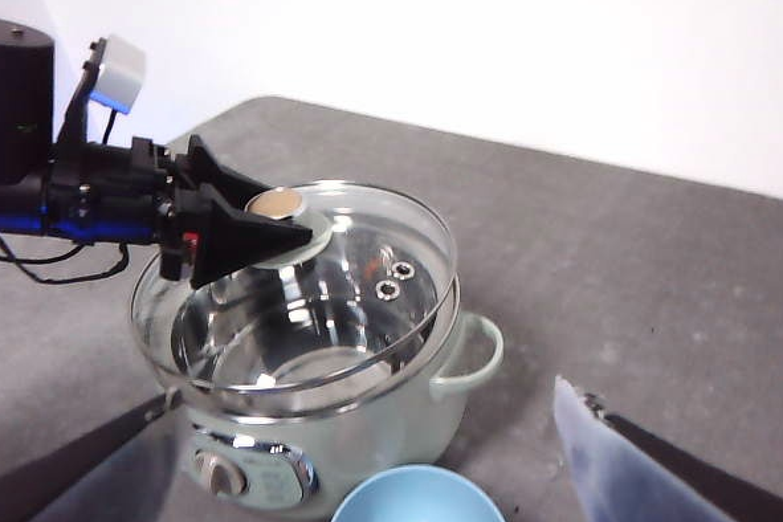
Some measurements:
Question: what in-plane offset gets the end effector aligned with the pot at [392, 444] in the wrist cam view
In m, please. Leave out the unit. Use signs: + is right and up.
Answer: +0.012, -0.171

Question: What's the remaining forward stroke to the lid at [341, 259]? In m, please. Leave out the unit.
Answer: 0.380

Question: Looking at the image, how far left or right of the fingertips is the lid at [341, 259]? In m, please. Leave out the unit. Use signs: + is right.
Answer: -0.030

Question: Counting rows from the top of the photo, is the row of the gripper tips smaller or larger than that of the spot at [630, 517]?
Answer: smaller

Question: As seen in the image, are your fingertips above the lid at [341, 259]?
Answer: no

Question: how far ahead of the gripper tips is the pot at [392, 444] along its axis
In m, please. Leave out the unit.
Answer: 0.223

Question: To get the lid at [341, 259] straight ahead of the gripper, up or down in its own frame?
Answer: down

